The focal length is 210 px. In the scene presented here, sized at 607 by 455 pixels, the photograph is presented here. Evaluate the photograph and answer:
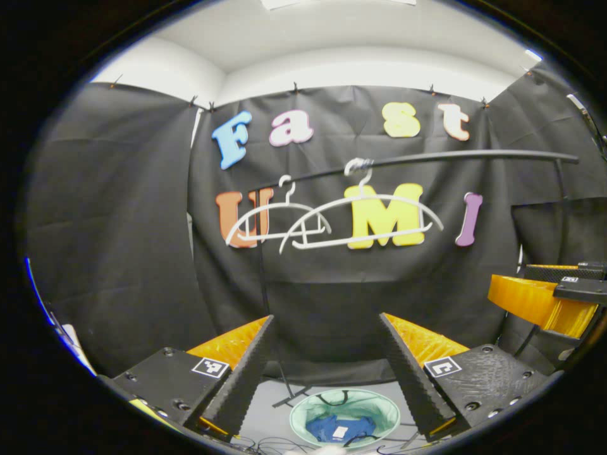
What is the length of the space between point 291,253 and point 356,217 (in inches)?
12.92

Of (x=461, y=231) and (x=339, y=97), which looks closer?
(x=461, y=231)

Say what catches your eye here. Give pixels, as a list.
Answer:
- green hamper [305, 414]
- rail [432, 156]
- blue clothes [340, 428]

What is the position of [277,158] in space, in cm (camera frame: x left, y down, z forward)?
(13.0, -36.7, 89.5)

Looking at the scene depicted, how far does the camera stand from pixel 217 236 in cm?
92.9

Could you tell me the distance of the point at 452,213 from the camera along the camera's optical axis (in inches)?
27.69

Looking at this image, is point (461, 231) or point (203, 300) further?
point (203, 300)

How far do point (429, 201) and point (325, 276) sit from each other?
59.8 centimetres

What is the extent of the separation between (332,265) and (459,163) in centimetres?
79.5

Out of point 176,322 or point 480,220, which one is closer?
point 480,220

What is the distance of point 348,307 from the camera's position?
2.697 feet

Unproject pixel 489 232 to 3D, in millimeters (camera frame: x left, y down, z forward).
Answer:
(-823, 21, 622)

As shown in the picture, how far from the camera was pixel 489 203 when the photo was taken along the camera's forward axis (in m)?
0.614

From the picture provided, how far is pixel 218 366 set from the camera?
6.6cm

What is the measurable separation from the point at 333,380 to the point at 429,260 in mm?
936

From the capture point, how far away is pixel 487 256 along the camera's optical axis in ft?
2.039

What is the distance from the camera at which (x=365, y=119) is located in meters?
0.807

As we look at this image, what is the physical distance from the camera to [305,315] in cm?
85.6
